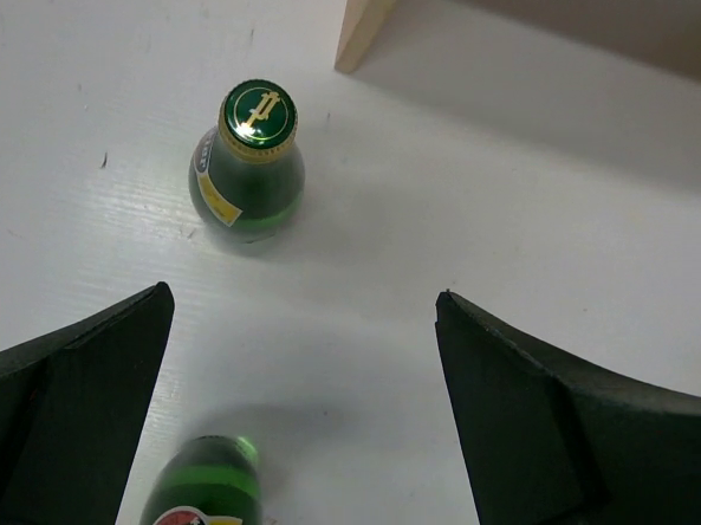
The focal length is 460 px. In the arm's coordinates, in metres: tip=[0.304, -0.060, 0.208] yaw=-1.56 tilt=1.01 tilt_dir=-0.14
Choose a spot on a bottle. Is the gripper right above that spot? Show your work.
Bottle: at (208, 486)
Spot straight below the gripper: (253, 298)
Gap right in the image ≈ -0.028 m
Gap up in the image ≈ -0.103 m
Image right, in the arm's axes = (cos(yaw), sin(yaw)) = (cos(-1.56), sin(-1.56)) = (0.011, -1.000)
Image up, in the arm's axes = (-sin(yaw), cos(yaw)) = (1.000, 0.011)
Move = gap right × image right + gap up × image up = -0.028 × (0.011, -1.000) + (-0.103) × (1.000, 0.011) = (-0.103, 0.027) m
Target = tip + move = (0.304, -0.060) + (-0.103, 0.027) = (0.201, -0.033) m
Distance to move = √((-0.103)² + 0.027²) = 0.106 m
Lined up (within 0.02 m)? 0.106 ≥ 0.02, so no
